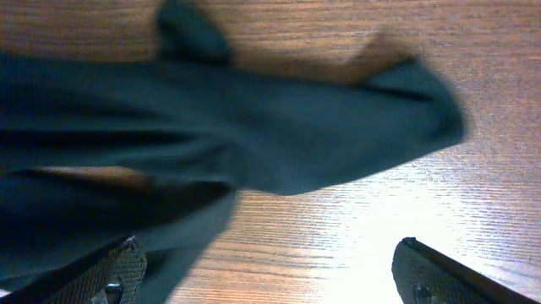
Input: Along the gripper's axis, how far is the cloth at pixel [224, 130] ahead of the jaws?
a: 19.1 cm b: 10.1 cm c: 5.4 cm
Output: b: 10.1 cm
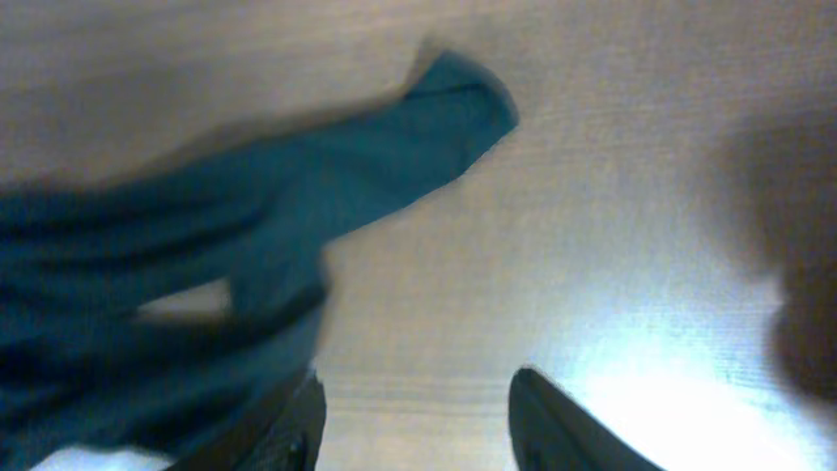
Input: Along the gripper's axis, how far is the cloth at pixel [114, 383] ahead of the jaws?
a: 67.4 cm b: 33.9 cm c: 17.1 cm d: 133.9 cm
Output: c: 17.1 cm
